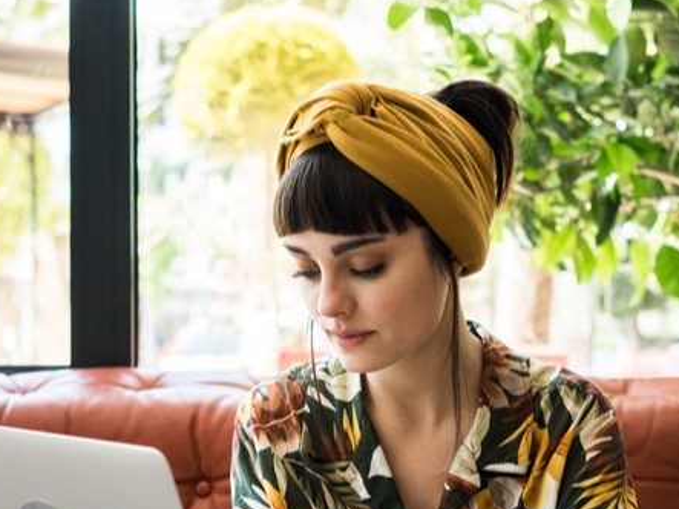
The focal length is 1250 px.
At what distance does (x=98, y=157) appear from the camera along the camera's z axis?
8.19 ft

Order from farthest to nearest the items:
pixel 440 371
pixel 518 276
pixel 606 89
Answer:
pixel 518 276 > pixel 606 89 > pixel 440 371

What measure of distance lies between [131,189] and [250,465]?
3.70 feet

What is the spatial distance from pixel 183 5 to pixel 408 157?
142 centimetres

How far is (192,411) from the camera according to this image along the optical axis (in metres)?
2.07

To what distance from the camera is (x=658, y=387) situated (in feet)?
6.88

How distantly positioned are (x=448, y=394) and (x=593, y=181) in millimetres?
959

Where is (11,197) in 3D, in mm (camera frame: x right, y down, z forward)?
(-666, -116, 2560)

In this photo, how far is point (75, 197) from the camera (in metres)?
2.50

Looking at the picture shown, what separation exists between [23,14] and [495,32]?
3.13 feet

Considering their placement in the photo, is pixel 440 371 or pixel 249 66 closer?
pixel 440 371

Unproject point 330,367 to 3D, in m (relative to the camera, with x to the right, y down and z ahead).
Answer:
(-0.01, 0.14, 1.58)

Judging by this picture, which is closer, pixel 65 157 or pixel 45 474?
pixel 45 474

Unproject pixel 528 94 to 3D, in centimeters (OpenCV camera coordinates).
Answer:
(34, -29, 226)

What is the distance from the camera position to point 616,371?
8.94 ft

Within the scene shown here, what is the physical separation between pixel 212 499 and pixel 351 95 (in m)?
0.89

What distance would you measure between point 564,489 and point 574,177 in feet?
3.46

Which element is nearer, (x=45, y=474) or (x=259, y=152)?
(x=45, y=474)

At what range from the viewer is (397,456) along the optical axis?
1517mm

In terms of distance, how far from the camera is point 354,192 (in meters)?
1.37

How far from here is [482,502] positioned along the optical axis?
145 centimetres

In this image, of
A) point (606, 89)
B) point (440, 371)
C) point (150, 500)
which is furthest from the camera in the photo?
point (606, 89)

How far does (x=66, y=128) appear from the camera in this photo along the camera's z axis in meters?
2.55
